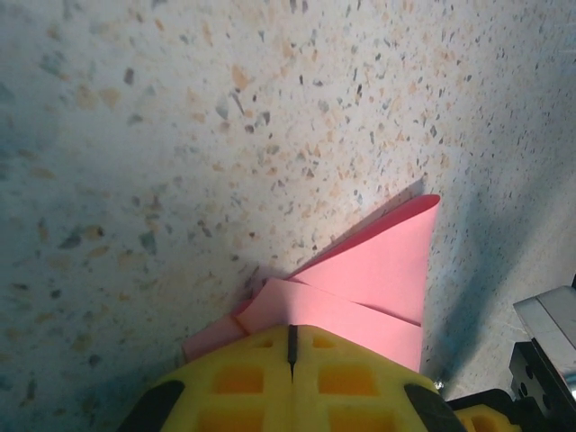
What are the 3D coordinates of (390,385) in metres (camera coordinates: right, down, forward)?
(0.018, 0.030, 0.061)

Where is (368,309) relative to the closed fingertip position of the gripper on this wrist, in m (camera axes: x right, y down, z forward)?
(0.026, -0.003, 0.025)

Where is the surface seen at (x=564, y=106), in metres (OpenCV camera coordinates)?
(0.185, -0.073, 0.231)

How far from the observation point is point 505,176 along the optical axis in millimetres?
186

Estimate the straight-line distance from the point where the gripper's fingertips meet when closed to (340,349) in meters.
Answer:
0.022

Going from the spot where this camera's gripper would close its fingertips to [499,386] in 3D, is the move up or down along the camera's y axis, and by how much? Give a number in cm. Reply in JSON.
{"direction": "down", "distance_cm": 13.3}

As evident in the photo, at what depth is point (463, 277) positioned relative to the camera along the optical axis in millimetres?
182

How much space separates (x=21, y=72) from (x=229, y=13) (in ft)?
0.111

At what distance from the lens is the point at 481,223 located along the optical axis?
178mm

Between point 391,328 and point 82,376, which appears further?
point 391,328

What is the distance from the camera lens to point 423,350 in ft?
0.556

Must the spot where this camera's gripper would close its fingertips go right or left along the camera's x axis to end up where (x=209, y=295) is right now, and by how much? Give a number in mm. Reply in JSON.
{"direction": "left", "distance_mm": 18}

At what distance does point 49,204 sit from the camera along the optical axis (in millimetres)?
51

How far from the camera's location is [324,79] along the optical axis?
0.264 ft

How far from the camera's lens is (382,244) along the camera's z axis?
11.0cm

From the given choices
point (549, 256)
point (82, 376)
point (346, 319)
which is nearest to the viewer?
point (82, 376)

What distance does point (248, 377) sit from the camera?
0.069m

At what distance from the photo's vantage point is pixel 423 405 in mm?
55

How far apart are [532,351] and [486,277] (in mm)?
44

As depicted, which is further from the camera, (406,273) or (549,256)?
(549,256)

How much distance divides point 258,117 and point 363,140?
0.036 meters

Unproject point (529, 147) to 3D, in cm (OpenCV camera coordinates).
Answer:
(14.1, -4.0, 20.2)

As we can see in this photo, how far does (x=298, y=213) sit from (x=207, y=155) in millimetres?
29

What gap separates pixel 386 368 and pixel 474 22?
12.0cm

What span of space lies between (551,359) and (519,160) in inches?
4.47

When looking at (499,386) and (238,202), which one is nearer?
(238,202)

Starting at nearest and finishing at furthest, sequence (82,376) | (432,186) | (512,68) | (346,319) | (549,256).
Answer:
1. (82,376)
2. (346,319)
3. (432,186)
4. (512,68)
5. (549,256)
